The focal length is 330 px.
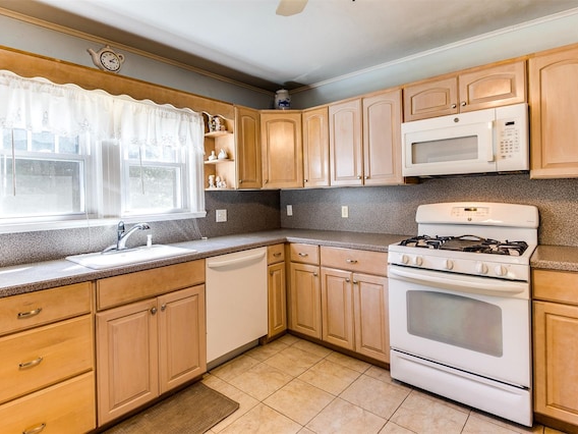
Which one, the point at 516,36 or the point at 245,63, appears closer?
the point at 516,36

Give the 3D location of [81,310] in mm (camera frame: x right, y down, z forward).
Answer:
(-1063, 479, 1690)

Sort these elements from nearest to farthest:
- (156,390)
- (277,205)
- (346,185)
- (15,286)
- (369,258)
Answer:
(15,286) → (156,390) → (369,258) → (346,185) → (277,205)

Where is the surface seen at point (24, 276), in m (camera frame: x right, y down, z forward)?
(-1.32, 0.30, 1.64)

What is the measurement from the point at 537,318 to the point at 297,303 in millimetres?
1706

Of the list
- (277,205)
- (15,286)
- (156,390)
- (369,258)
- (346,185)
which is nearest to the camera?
(15,286)

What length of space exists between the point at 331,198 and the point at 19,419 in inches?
105

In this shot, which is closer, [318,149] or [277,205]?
[318,149]

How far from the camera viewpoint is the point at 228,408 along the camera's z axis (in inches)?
78.4

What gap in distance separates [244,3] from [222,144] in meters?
1.23

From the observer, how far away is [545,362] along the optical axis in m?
1.72

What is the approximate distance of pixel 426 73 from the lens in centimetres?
272

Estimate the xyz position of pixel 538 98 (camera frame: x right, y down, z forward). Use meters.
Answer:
(1.50, -0.71, 1.94)

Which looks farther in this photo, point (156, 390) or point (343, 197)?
point (343, 197)

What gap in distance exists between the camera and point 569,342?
1.65m

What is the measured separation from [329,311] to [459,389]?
3.36ft

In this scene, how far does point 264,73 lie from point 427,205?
193 cm

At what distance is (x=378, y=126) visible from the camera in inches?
103

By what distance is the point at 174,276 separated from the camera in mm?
2099

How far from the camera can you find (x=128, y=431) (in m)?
1.82

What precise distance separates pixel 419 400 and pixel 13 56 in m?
3.07

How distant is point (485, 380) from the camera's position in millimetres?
1837

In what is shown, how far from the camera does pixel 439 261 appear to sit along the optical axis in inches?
77.0
